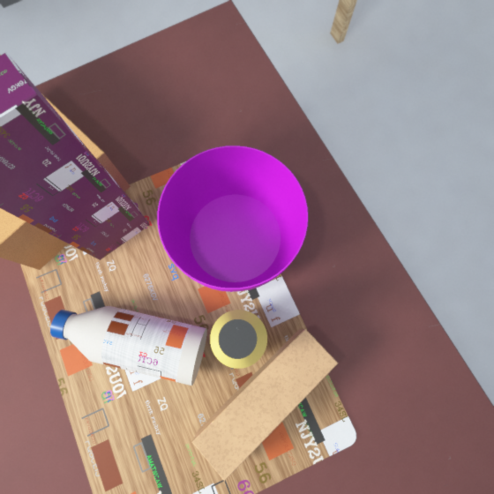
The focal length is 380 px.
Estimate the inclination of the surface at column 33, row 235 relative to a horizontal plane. 90 degrees
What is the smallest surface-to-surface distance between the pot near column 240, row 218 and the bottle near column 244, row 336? 0.019 meters
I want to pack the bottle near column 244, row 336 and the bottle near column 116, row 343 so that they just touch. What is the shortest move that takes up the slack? 0.012 meters
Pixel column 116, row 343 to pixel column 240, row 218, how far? 0.196 meters
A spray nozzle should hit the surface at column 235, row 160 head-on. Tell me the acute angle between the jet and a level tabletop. 5 degrees
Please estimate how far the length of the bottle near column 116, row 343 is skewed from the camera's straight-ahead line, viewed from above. 77 degrees
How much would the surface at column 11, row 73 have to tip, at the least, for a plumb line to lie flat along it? 90 degrees
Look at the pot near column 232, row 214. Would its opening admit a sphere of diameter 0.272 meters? no
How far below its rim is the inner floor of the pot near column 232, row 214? 0.086 meters
